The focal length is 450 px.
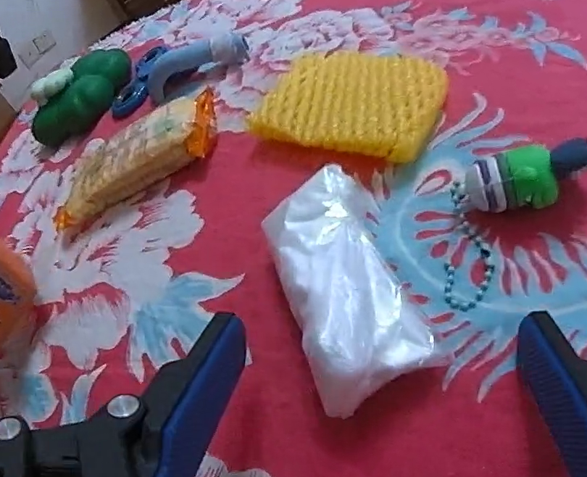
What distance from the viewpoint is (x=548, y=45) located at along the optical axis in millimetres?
174

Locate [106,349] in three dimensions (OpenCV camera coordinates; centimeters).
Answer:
(-8.2, 4.8, 17.7)

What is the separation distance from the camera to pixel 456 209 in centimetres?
14.7

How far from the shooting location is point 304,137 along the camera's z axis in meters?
0.18

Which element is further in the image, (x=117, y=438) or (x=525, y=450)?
(x=525, y=450)

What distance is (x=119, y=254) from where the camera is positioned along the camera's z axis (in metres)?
0.20

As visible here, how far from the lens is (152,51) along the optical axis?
0.31 m

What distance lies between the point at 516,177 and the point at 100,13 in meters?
2.09

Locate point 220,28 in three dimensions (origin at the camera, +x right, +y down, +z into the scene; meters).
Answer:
(-0.060, -0.155, 0.306)

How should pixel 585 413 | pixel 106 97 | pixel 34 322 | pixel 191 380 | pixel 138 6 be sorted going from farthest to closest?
1. pixel 138 6
2. pixel 106 97
3. pixel 34 322
4. pixel 191 380
5. pixel 585 413

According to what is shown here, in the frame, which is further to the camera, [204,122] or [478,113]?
[204,122]

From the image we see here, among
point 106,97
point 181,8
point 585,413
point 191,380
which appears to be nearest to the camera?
point 585,413

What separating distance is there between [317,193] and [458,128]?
0.07m

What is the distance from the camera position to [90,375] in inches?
6.83

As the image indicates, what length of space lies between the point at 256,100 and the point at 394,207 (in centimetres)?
11.1

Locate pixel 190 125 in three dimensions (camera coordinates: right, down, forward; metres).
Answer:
(-0.051, -0.053, 0.204)

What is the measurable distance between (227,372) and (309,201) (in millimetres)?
58

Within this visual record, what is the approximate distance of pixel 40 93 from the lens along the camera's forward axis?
0.934ft

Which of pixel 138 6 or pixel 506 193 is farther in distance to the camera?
pixel 138 6

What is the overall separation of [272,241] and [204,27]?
0.823 feet

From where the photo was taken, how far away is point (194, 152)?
0.672 feet

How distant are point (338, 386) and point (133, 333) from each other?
0.337ft

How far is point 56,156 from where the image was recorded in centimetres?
29.7
